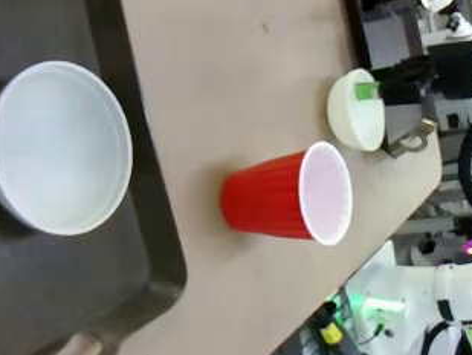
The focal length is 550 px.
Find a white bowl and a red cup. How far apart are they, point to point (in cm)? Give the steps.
White bowl: pixel (54, 135), depth ≈ 36.8 cm
Red cup: pixel (295, 196), depth ≈ 48.8 cm
Gap in the image plane ≈ 18.0 cm
Depth gap = 48.8 − 36.8 = 12.0 cm
Straight-line distance = √(gap in the image plane² + depth gap²) = √(18.0² + 12.0²) = 21.6 cm
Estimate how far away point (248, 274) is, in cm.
57.3
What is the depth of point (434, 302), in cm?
101.6
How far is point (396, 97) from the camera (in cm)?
72.4
